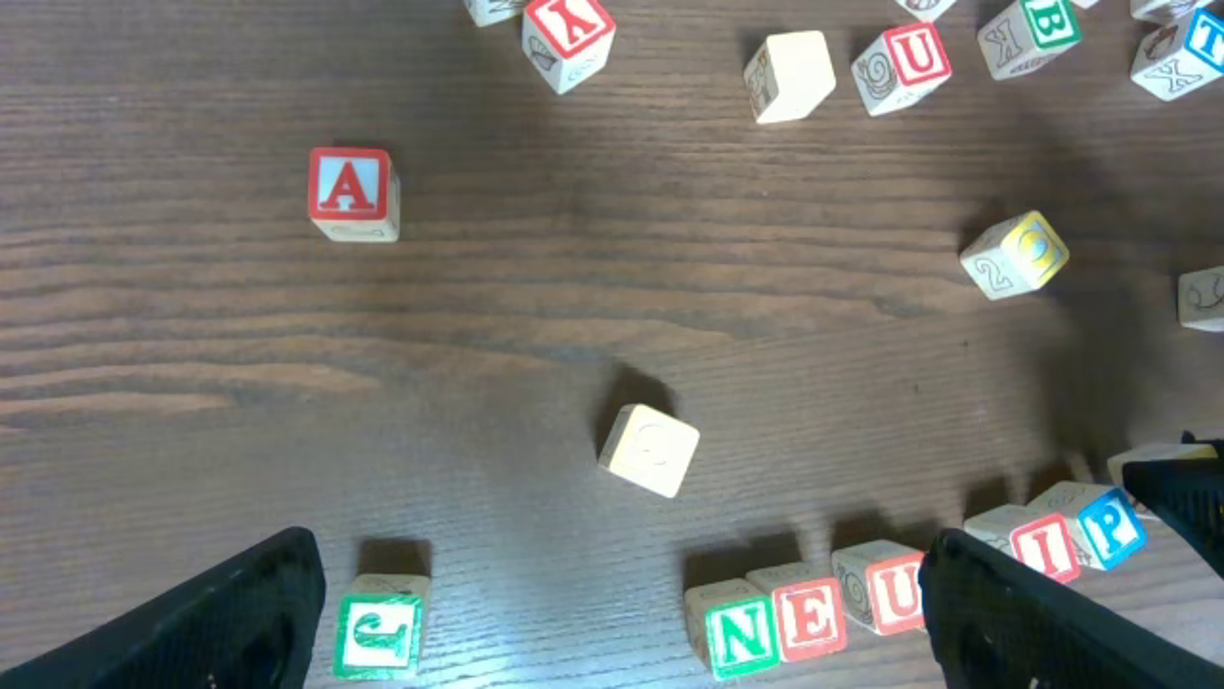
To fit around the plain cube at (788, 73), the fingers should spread 39 mm.
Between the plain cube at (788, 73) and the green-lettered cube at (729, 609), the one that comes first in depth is the green-lettered cube.
